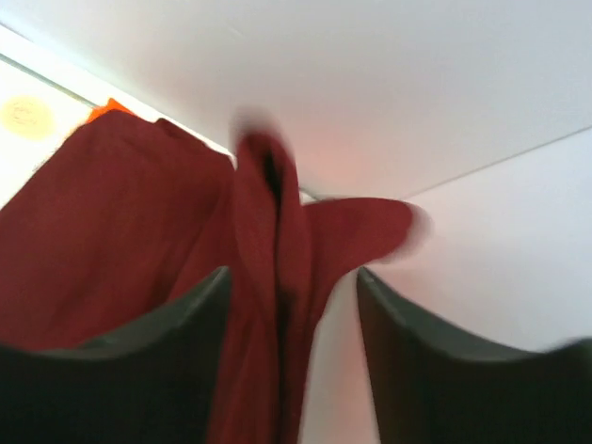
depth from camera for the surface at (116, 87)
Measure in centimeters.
29.6 cm
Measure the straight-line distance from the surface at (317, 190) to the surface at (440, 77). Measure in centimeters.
17.5 cm
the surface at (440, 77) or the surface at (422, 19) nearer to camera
the surface at (422, 19)
